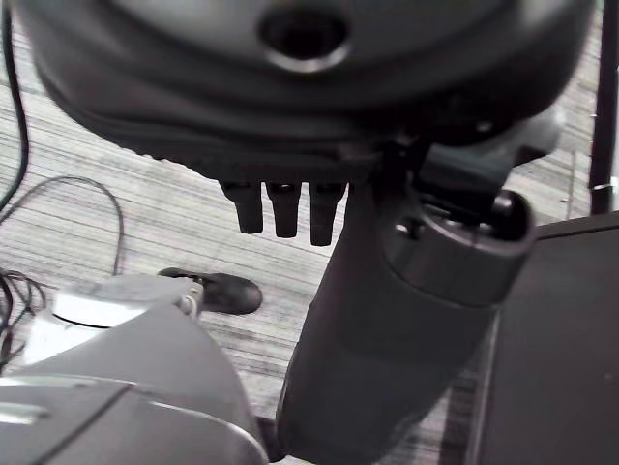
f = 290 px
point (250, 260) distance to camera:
620 mm.
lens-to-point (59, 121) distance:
580 mm.
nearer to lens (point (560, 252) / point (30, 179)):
Point (560, 252).
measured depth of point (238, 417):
131 mm.
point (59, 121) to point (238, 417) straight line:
725 mm.
